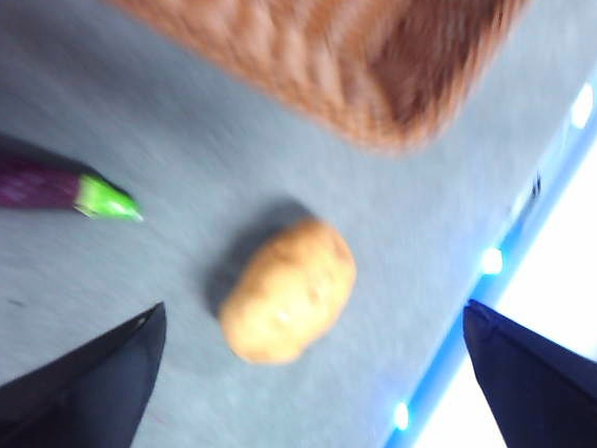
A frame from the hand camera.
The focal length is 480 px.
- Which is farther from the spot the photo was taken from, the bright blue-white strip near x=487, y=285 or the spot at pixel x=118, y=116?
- The bright blue-white strip near x=487, y=285.
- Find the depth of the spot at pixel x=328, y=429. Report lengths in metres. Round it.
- 0.33 metres.
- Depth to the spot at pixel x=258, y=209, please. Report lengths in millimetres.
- 316 millimetres.
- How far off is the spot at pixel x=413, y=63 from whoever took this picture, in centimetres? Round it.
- 24 centimetres.
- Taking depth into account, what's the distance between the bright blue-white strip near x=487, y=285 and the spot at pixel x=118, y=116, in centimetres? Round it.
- 28 centimetres.
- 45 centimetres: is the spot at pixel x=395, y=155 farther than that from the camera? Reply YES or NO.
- NO.
